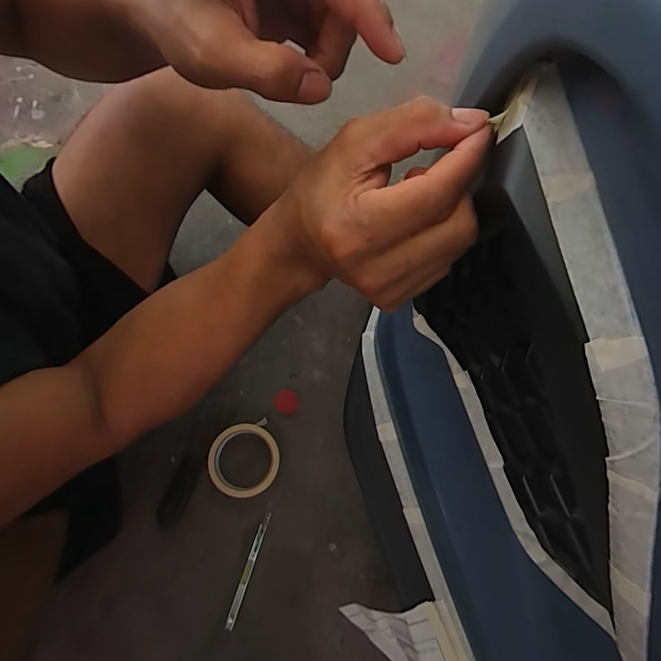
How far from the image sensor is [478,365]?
328 mm

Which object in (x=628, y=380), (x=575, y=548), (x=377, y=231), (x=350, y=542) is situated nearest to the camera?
(x=628, y=380)

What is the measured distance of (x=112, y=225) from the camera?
449 millimetres

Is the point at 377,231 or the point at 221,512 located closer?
the point at 377,231

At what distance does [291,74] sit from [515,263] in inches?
7.60

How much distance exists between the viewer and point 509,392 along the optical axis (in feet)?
1.00

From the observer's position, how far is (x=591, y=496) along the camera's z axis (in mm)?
259

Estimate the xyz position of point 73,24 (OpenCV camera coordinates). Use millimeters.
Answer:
(-181, -216, 277)

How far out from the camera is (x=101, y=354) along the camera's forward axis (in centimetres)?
29.7

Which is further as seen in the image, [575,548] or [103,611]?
[103,611]

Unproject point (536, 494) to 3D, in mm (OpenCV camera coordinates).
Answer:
(155, 123, 295)

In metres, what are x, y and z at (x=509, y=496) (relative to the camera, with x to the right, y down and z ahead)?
(0.144, 0.134, 0.317)

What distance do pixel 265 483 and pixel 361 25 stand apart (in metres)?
0.52

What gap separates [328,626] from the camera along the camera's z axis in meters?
0.54

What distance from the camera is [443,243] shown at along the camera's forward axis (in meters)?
0.18

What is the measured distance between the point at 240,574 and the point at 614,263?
1.889ft

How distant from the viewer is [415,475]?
0.36 meters

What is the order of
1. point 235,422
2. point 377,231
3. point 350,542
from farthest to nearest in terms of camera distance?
point 235,422
point 350,542
point 377,231

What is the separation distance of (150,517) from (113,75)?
0.52 meters

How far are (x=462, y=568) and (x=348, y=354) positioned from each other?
34.9 centimetres

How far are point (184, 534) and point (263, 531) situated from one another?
114mm

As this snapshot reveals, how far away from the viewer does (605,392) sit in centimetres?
13.6
